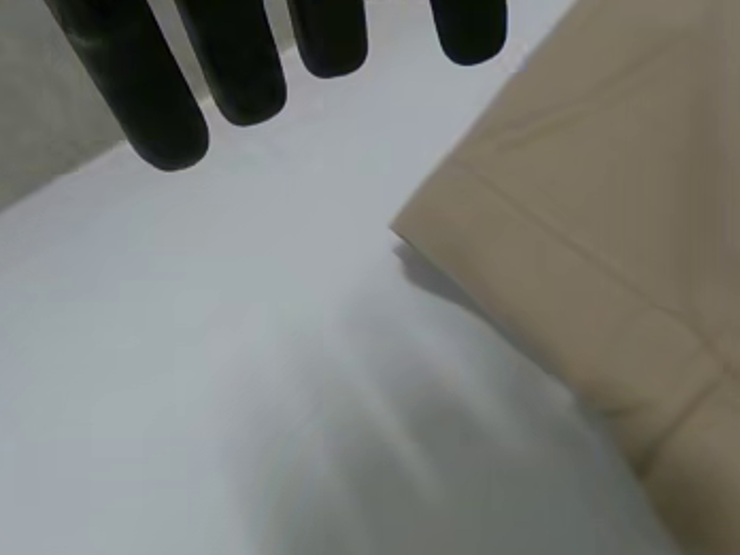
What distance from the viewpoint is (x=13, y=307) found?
0.486 m

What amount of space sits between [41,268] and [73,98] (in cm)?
20.7

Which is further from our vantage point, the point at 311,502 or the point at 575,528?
the point at 311,502

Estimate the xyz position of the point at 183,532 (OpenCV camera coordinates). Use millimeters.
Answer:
(-54, 76, 253)

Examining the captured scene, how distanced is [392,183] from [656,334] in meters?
0.184

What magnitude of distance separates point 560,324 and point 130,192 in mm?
388

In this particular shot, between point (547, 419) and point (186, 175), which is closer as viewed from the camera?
point (547, 419)

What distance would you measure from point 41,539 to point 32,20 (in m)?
0.468

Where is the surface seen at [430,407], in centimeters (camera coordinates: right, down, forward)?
(1.8, 3.8, 24.4)

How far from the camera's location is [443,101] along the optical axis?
439 millimetres

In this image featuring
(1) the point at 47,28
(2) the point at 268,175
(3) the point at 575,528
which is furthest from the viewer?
(1) the point at 47,28

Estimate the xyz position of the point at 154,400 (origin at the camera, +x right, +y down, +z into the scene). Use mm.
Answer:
(-81, 47, 325)

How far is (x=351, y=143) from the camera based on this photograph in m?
0.448

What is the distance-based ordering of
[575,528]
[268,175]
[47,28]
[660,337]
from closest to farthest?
[575,528] < [660,337] < [268,175] < [47,28]

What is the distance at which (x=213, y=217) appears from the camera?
1.476ft

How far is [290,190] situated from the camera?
431 mm

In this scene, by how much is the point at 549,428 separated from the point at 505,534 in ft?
0.108

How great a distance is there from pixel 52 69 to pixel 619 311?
0.550 meters

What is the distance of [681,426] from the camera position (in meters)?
0.193

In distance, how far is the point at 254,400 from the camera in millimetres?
292

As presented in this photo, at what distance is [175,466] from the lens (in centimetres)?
28.3

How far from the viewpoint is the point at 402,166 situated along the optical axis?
15.39 inches

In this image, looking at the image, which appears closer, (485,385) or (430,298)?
(485,385)
